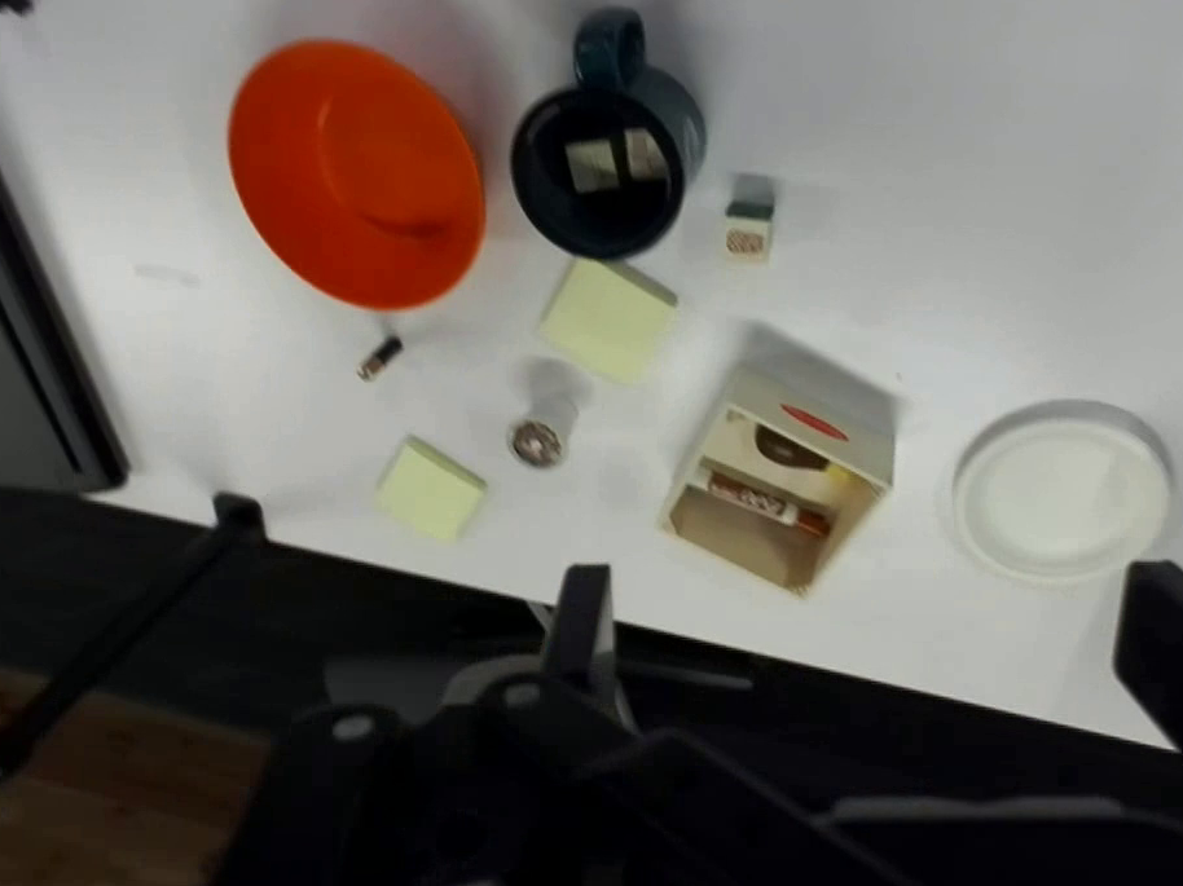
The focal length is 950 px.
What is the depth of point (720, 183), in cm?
61.9
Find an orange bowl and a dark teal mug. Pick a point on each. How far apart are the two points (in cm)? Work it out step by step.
Orange bowl: pixel (353, 163), depth ≈ 64.6 cm
Dark teal mug: pixel (612, 137), depth ≈ 56.9 cm
Difference across the image ≈ 18.3 cm
Depth difference = 64.6 − 56.9 = 7.7 cm
Distance = √(difference across the image² + depth difference²) = √(18.3² + 7.7²) = 19.9 cm
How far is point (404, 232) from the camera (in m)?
0.666
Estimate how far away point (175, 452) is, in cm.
86.0
